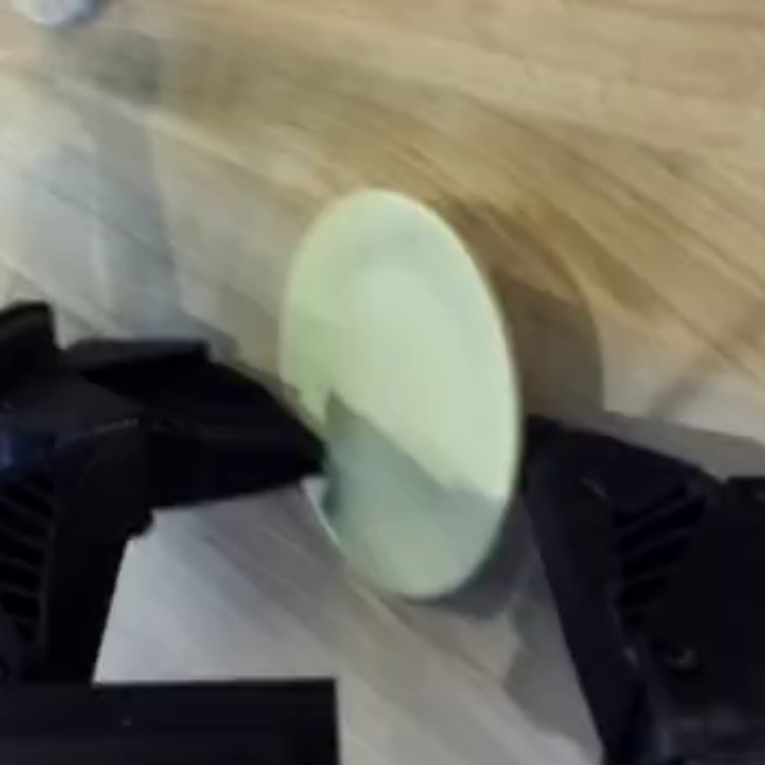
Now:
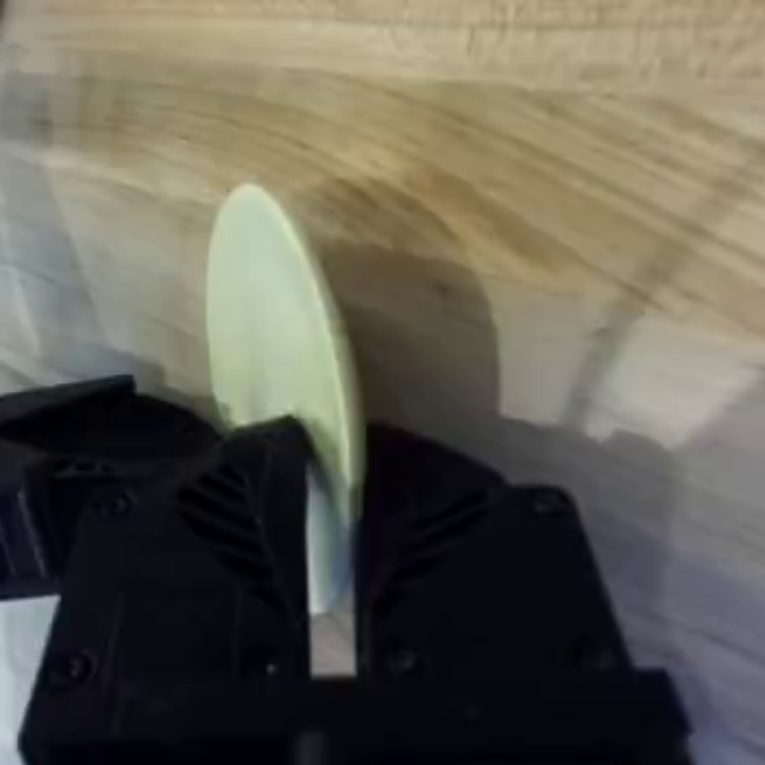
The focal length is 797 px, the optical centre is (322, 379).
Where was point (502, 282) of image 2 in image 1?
[595, 318]
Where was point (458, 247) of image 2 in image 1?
[563, 280]
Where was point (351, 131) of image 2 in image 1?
[469, 152]
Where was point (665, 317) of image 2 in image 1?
[749, 380]
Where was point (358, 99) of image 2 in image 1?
[482, 123]
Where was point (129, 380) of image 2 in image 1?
[202, 348]
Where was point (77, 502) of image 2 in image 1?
[162, 456]
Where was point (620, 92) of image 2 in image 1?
[741, 165]
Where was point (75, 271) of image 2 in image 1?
[160, 233]
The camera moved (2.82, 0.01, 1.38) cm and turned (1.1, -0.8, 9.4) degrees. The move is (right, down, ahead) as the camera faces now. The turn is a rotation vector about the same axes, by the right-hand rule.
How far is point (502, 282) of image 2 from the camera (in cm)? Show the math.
In image 1: (595, 318)
Lens distortion: small
Without the rotation = (595, 318) rotated by (-1.1, 0.8, -9.4) degrees = (594, 288)
Parallax in x = 594 - 502 = 92 px
Pixels from centre = 594 - 322 = 272 px
Depth = (focal length * move right - pixels from centre * move ahead) / parallax = (797 * 2.82 - 272 * 1.38) / 92 = (2247.54 - 375.36) / 92 = 1872.18 / 92 = 20.3 cm
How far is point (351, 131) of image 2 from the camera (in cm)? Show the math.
In image 1: (469, 152)
Lens distortion: small
Without the rotation = (469, 152) rotated by (-1.1, 0.8, -9.4) degrees = (442, 146)
Parallax in x = 442 - 351 = 91 px
Pixels from centre = 442 - 322 = 120 px
Depth = (focal length * move right - pixels from centre * move ahead) / parallax = (797 * 2.82 - 120 * 1.38) / 91 = (2247.54 - 165.6) / 91 = 2081.94 / 91 = 22.9 cm
